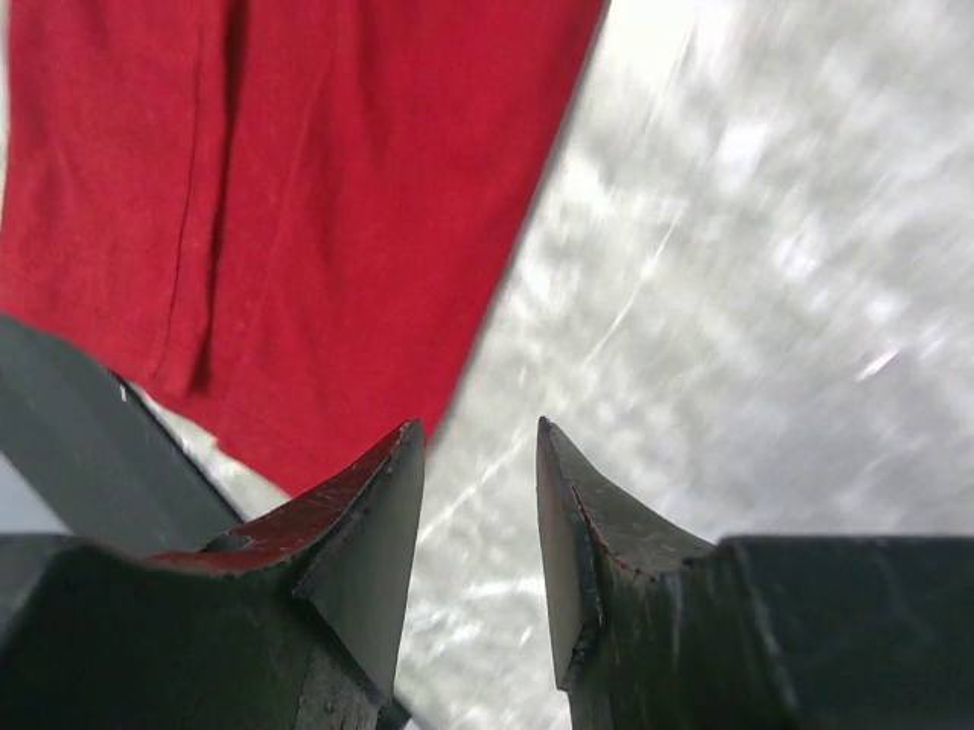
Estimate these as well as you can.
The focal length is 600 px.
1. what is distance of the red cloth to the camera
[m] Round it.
0.25 m
